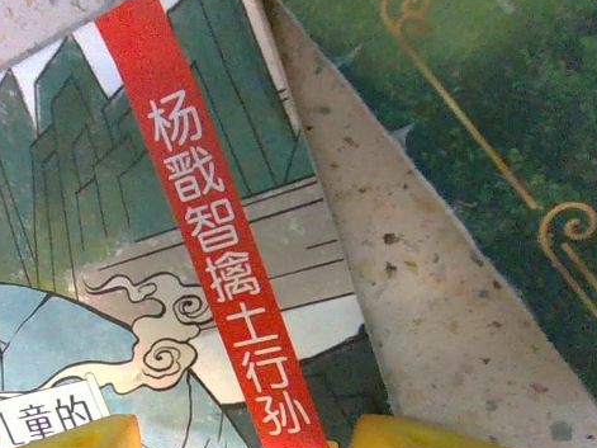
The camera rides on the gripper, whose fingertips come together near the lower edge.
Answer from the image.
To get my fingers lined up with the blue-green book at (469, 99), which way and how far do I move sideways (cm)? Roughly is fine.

right 3 cm

